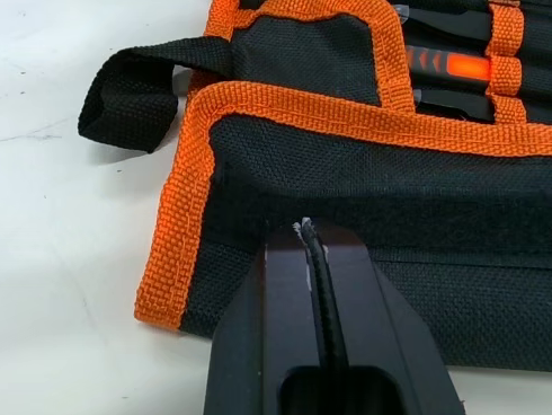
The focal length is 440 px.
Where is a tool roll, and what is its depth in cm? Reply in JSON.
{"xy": [414, 91], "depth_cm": 13.4}
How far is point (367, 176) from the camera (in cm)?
11.1
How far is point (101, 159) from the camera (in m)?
0.123
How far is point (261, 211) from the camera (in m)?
0.106
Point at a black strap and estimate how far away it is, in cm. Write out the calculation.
Pixel: (131, 100)
Edge pixels: (93, 140), (202, 37)
Apparent span = √((202 − 93)² + (140 − 37)²) = 150 px
Physical span ≈ 4.2 cm
Distance = focal length × physical span / apparent span = 440 × 4.2 / 150 = 12.3 cm
